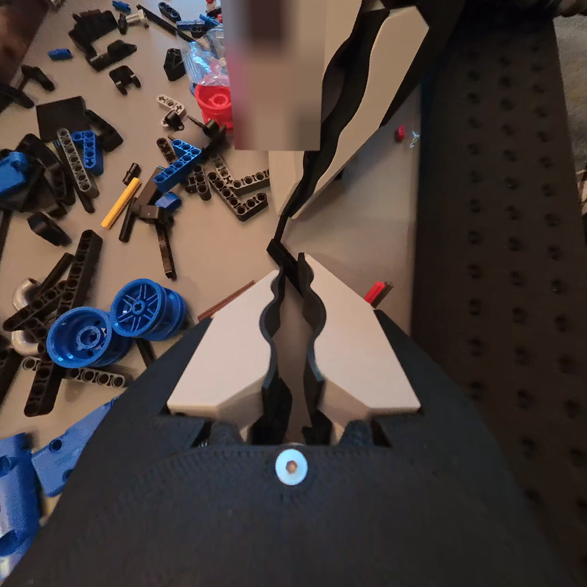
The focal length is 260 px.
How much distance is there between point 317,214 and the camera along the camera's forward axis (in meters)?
0.173

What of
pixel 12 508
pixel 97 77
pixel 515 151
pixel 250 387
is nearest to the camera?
pixel 250 387

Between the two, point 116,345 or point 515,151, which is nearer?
point 116,345

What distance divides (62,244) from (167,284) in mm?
73

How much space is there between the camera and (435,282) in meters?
0.149

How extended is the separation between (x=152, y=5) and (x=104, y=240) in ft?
0.728

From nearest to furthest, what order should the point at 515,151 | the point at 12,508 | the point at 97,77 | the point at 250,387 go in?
the point at 250,387
the point at 12,508
the point at 515,151
the point at 97,77

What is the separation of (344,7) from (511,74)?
17.6 centimetres

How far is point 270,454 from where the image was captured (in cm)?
5.2

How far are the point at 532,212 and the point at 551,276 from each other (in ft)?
0.136

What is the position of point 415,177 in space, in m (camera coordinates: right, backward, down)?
(0.088, -0.183, -0.084)

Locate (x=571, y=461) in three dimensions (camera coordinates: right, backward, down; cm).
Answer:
(13.1, -12.2, 7.9)

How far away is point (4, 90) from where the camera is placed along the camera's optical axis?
0.585 feet

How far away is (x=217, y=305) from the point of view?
15.1 centimetres

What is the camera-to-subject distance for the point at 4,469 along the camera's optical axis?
0.125m

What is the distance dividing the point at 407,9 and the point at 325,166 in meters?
0.066

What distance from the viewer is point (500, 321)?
139 millimetres

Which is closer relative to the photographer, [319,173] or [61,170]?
[319,173]

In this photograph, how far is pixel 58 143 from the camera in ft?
0.574

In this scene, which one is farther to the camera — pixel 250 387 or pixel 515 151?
pixel 515 151

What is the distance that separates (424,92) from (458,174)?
0.090 metres

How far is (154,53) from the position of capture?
20.4cm

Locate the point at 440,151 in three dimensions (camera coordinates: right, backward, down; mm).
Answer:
(99, -171, -96)
